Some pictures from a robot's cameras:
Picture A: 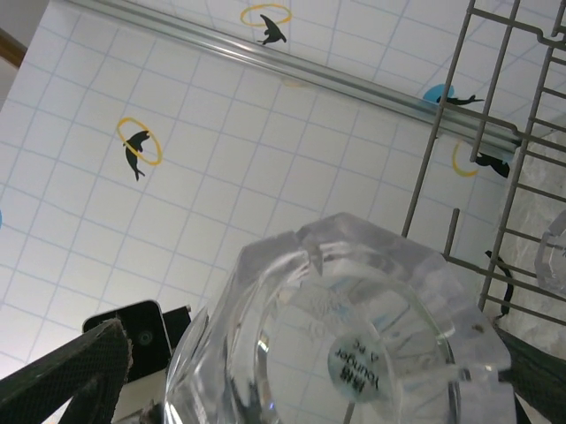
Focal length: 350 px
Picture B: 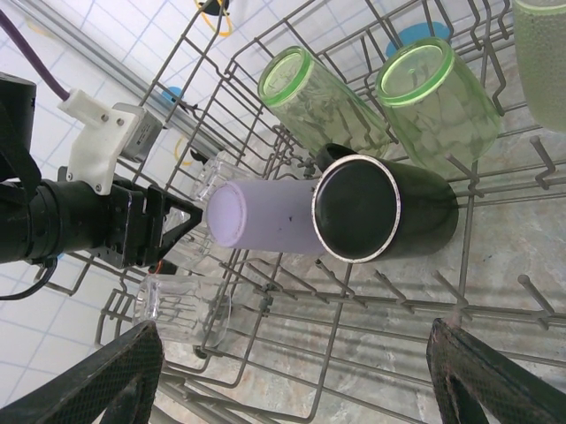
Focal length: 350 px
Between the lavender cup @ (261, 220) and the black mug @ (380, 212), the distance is 0.111 m.
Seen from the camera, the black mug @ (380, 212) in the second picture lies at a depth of 0.237 m.
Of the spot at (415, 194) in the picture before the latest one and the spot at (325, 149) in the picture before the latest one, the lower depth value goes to the spot at (415, 194) in the picture before the latest one.
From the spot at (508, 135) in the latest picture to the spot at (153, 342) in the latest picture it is 0.358 m.
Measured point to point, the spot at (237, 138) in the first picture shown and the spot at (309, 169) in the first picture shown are 0.150 m apart.
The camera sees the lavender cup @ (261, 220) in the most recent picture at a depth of 0.305 m.
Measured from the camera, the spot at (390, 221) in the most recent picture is 0.231 m away.
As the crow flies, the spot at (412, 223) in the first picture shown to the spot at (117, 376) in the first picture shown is 0.631 m.
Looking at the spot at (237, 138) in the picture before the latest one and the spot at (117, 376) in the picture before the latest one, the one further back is the spot at (237, 138) in the picture before the latest one.
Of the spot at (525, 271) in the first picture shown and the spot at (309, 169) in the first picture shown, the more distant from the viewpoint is the spot at (309, 169) in the first picture shown.
